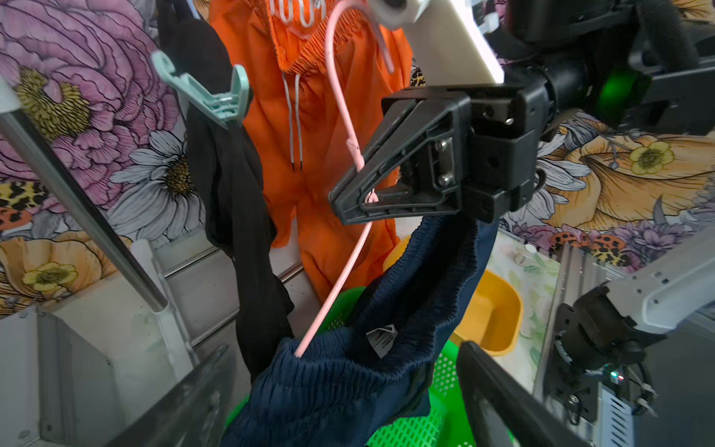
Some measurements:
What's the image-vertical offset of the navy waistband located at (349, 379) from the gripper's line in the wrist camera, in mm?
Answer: down by 46 mm
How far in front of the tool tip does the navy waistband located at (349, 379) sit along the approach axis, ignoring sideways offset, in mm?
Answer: 21 mm
